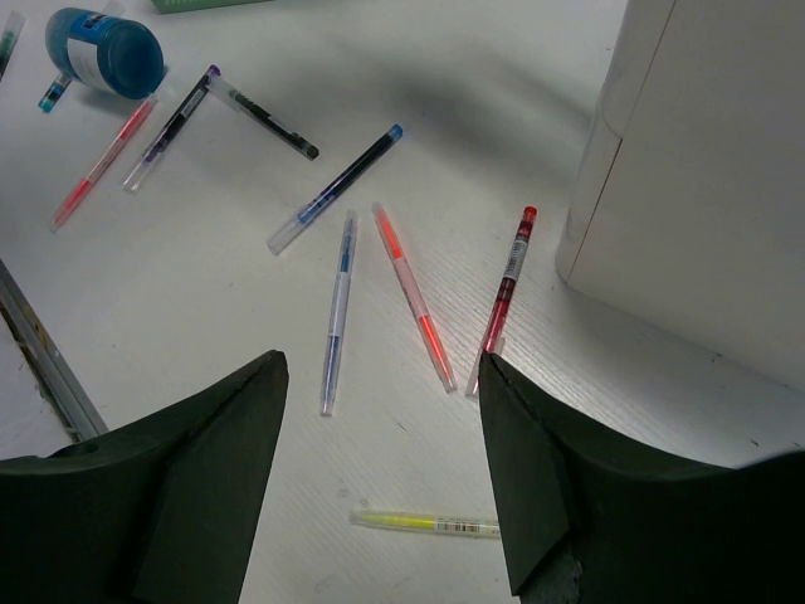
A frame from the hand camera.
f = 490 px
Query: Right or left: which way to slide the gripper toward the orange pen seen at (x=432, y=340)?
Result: Right.
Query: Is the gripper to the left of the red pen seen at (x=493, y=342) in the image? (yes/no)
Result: Yes.
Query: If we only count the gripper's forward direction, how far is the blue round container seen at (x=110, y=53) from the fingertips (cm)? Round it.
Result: Approx. 35 cm.
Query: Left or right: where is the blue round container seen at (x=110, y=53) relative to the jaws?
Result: Left.
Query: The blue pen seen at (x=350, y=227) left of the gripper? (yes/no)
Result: Yes.
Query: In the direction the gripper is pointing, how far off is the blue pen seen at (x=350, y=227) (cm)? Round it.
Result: Approx. 21 cm.
